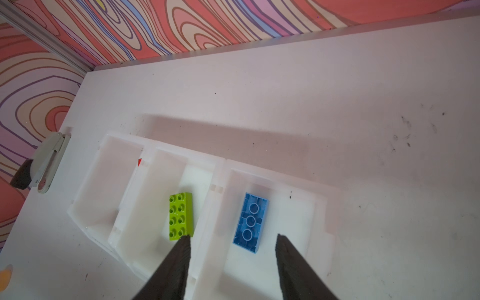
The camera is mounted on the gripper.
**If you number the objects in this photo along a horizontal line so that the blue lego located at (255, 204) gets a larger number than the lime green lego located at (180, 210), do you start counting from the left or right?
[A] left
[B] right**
A

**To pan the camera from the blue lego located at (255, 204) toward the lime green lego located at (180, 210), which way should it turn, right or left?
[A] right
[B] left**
B

